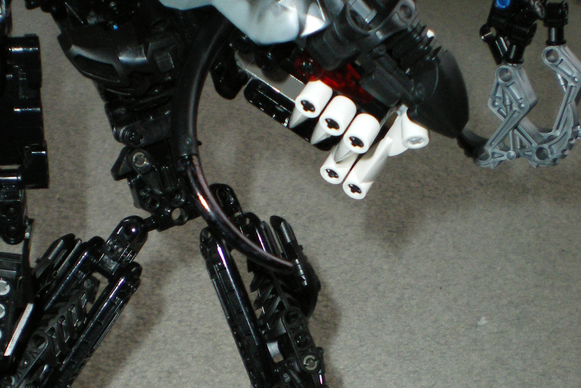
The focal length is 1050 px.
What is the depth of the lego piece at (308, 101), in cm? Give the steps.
Opposite edges: (324, 83), (292, 129)
Actual size ≈ 1.5 cm
Apparent size = √((324 − 292)² + (129 − 83)²) = 56 px
Depth = focal length × actual size ÷ apparent size = 1050 × 1.5 ÷ 56 = 28.1 cm
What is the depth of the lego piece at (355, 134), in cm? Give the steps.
Opposite edges: (369, 114), (337, 162)
Actual size ≈ 1.5 cm
Apparent size = √((369 − 337)² + (162 − 114)²) = 58 px
Depth = focal length × actual size ÷ apparent size = 1050 × 1.5 ÷ 58 = 27.2 cm
